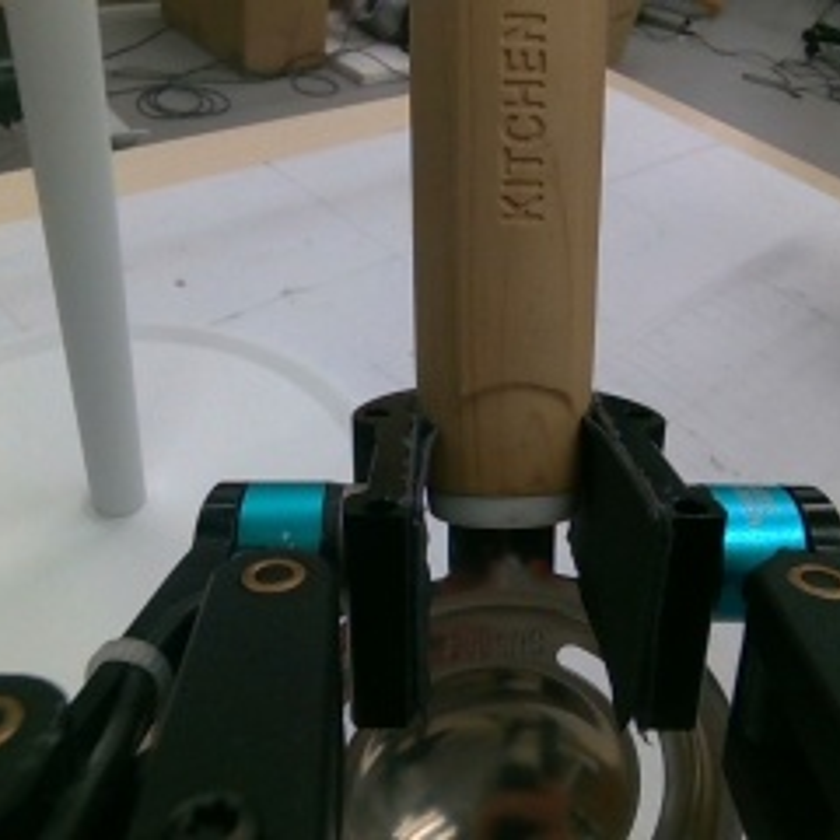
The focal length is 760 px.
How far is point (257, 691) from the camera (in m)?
0.054
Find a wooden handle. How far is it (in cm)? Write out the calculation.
Pixel: (505, 54)
Edge pixels: (414, 264), (596, 264)
Size in pixels = 596 - 414 = 182 px
Physical size ≈ 2.3 cm
Depth = focal length * physical size / size in pixels = 760 * 2.3 / 182 = 9.6 cm
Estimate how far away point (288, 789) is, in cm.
4.6
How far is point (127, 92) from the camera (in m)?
1.996
